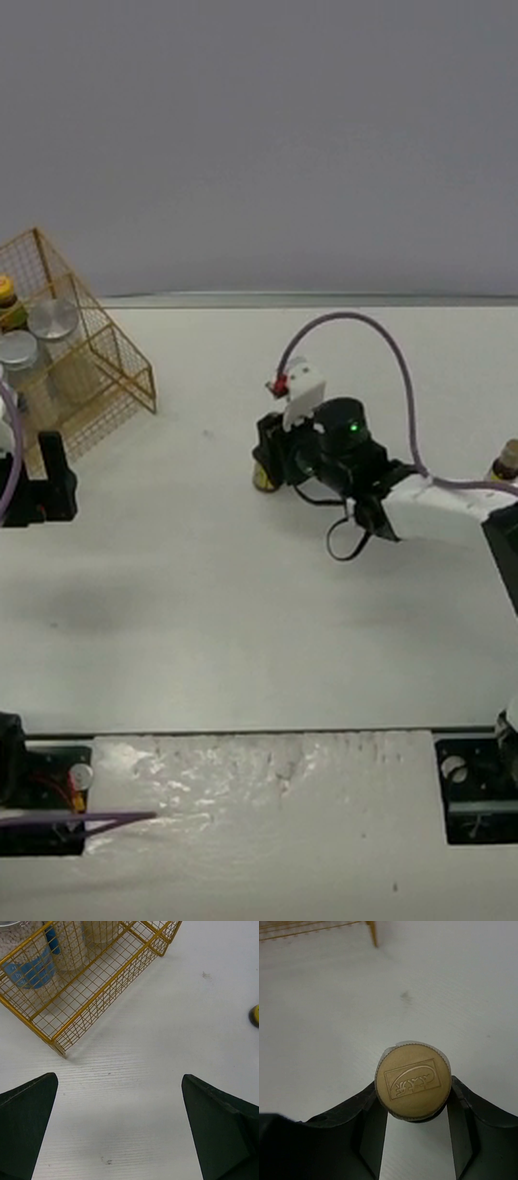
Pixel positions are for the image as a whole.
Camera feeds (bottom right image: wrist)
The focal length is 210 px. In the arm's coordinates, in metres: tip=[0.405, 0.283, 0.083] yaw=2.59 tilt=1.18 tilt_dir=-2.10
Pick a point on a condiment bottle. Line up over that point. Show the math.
Condiment bottle: at (413, 1082)
Going straight down, the gripper lands at: (417, 1079)
Error right in the picture ≈ 0.001 m
Error up in the picture ≈ -0.011 m
Picture right, in the arm's axes = (cos(yaw), sin(yaw)) = (cos(2.59), sin(2.59)) = (-0.852, 0.524)
Picture up, in the arm's axes = (-sin(yaw), cos(yaw)) = (-0.524, -0.852)
Move = error right × picture right + error up × picture up = 0.001 × (-0.852, 0.524) + (-0.011) × (-0.524, -0.852) = (0.005, 0.010) m
Target = tip + move = (0.405, 0.283) + (0.005, 0.010) = (0.410, 0.293) m
Distance to move = √(0.005² + 0.010²) = 0.011 m
Lined up before moving (within 0.02 m)? 0.011 < 0.02, so yes
